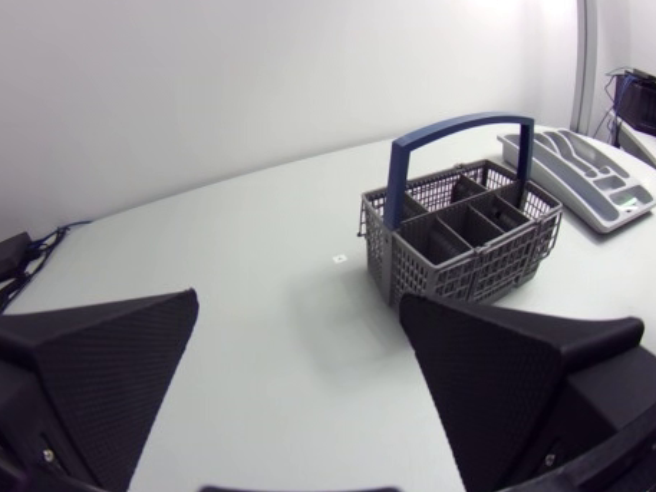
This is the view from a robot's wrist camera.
Q1. depth from camera for pixel 188,187
Tell me briefly.
A1. It's about 0.715 meters away.

Q2. How much is the distance from pixel 188,168 to the basket at 464,243? Tell me briefly.
A2. They're about 0.622 meters apart.

Q3. Could you check if the basket at 464,243 is closer to the camera than 0.6 meters?
A3. Yes.

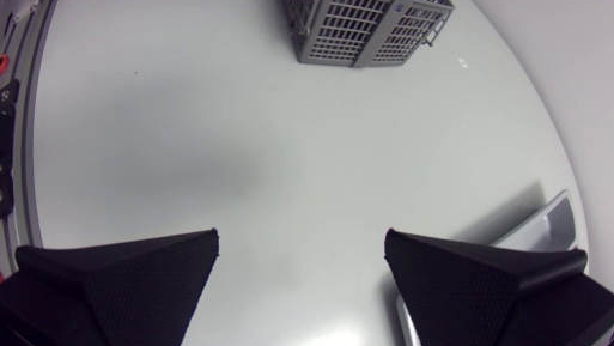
Q4. depth from camera for pixel 144,192
Tell me briefly.
A4. It's about 0.210 meters away.

Q5. How much is the distance from the basket at 358,12 to pixel 144,192? Tell me briefly.
A5. They're about 0.254 meters apart.

Q6. Could you check if pixel 184,47 is closer to the camera than 0.56 meters?
A6. Yes.

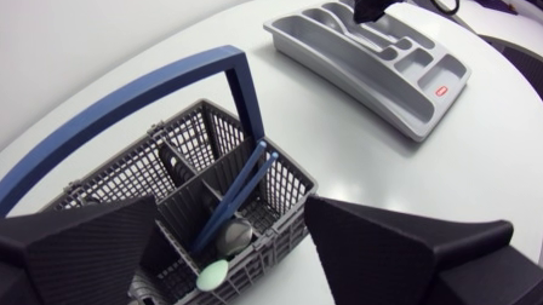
Q7. depth from camera for pixel 211,276
Tell me briefly.
A7. It's about 0.151 meters away.

Q8. How much is the distance from pixel 280,95 to pixel 263,294? Tell me briefly.
A8. They're about 0.306 meters apart.

Q9. Could you check if pixel 4,108 is closer to the camera than 0.15 meters?
A9. No.

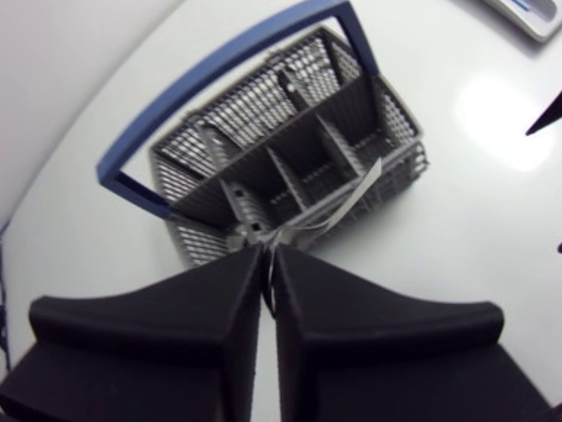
Q10. depth from camera for pixel 371,213
Tell me briefly.
A10. It's about 0.341 meters away.

Q11. How much is the distance from pixel 377,117 to pixel 371,213? Tell me briefly.
A11. They're about 0.100 meters apart.

Q12. Could you check if pixel 307,202 is closer to the camera than 0.2 meters?
A12. No.

